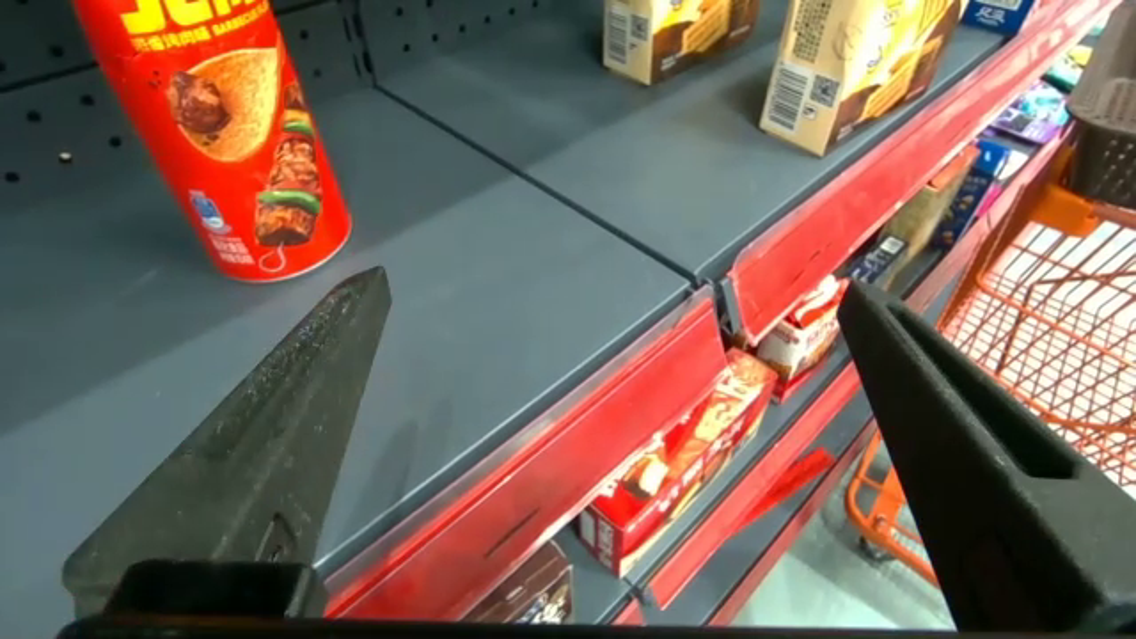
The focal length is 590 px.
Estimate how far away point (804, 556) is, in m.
1.050
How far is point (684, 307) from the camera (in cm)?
25.3
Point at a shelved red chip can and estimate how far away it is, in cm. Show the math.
Location: (258, 160)
Opposite edges: (150, 151), (303, 94)
Size in the image = √((303 − 150)² + (151 − 94)²) = 163 px
Actual size ≈ 6.1 cm
Depth = focal length × actual size ÷ size in the image = 590 × 6.1 ÷ 163 = 22.1 cm
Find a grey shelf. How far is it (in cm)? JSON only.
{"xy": [531, 196], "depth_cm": 30.5}
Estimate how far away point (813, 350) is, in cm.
65.9
